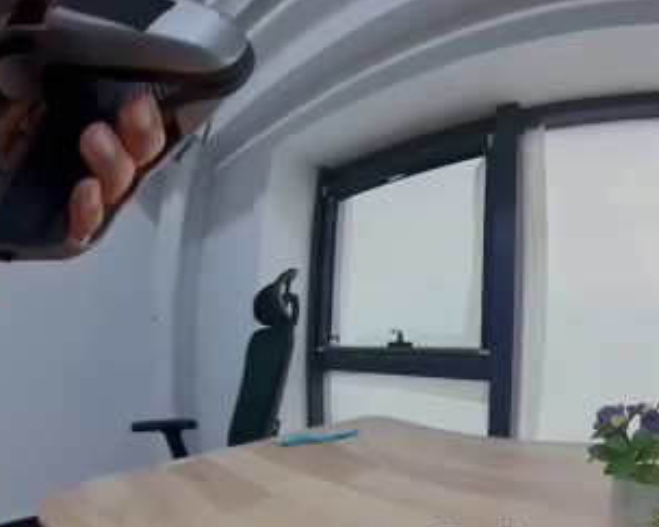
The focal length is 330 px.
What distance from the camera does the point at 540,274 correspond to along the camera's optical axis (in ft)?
3.01

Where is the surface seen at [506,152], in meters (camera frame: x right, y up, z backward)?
(0.545, 0.403, -1.015)

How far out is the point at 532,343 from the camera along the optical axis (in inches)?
34.43

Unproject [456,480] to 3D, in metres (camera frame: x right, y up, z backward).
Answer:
(0.166, -0.314, -0.382)

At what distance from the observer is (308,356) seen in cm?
152.3

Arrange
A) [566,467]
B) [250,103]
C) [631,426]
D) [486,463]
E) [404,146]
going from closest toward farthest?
[631,426] → [566,467] → [486,463] → [404,146] → [250,103]

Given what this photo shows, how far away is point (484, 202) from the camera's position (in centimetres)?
105.2

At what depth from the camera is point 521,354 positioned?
33.93 inches

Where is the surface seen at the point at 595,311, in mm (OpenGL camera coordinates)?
(775, -96, -760)

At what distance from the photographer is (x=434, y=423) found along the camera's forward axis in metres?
1.05

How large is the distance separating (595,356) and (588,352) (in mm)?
25

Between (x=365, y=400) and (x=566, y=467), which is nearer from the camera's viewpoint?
(x=566, y=467)

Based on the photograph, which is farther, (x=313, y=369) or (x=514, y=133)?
(x=313, y=369)

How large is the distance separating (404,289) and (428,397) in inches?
17.09

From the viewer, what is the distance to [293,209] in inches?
63.32

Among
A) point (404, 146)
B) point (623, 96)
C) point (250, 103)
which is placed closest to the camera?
point (623, 96)

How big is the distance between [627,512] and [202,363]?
1.94 m

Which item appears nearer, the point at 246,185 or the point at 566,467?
the point at 566,467

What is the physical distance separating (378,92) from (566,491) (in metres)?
1.27

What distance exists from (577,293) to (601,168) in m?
0.44

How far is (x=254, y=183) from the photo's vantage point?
1665mm

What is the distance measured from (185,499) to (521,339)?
3.074 feet

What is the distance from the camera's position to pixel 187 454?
114.9cm
